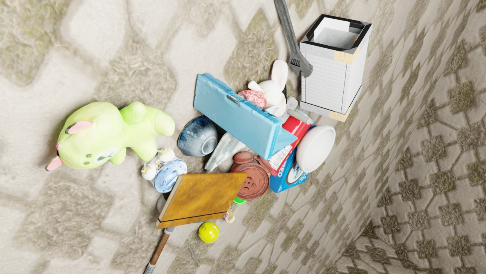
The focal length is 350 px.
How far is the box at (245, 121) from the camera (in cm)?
75.2
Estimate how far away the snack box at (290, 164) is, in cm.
129.4
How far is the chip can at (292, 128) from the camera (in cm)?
111.8
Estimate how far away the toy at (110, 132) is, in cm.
62.0
